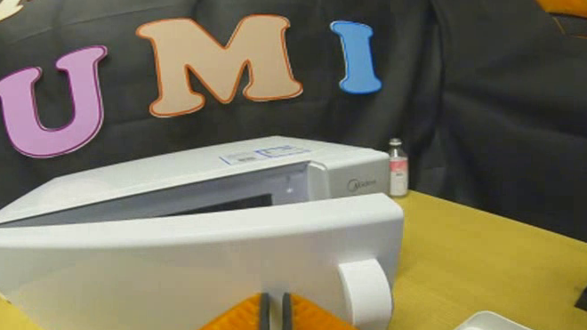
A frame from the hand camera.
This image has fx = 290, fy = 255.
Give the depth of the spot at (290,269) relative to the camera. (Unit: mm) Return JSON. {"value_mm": 135}
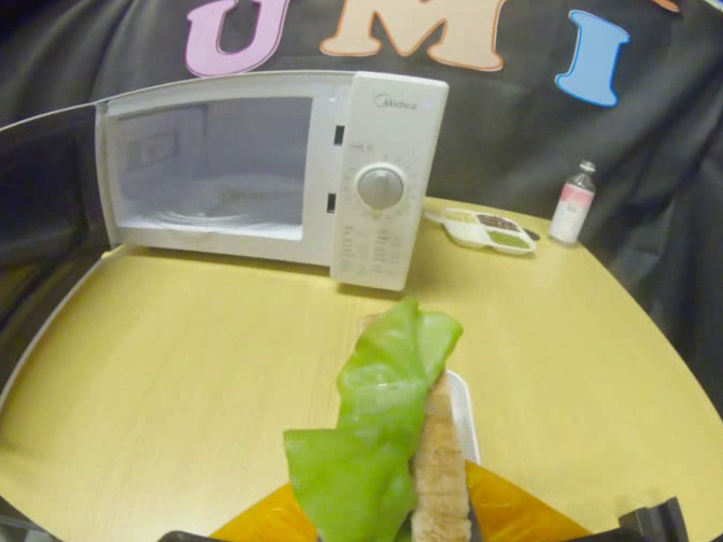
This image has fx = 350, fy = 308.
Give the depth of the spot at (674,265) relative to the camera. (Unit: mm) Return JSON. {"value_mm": 633}
